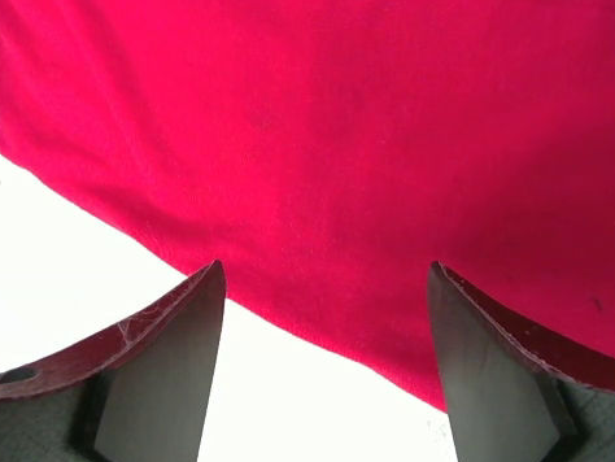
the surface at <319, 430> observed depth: 21 centimetres
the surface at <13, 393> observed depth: 6 centimetres
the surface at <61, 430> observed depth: 6 centimetres
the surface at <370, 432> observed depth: 19 centimetres
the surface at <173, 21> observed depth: 20 centimetres
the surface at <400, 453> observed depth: 19 centimetres
